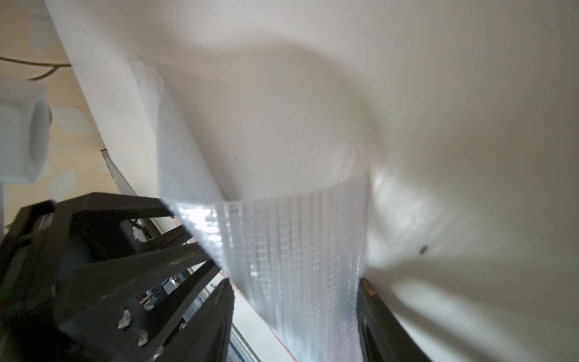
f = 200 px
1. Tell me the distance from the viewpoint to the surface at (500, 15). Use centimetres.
3.7
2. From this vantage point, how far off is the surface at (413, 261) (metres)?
0.068
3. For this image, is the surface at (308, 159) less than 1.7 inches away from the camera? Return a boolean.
False
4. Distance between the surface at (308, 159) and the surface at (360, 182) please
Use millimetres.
19
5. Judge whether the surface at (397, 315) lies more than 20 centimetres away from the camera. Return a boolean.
False
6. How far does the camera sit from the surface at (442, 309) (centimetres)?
6.8
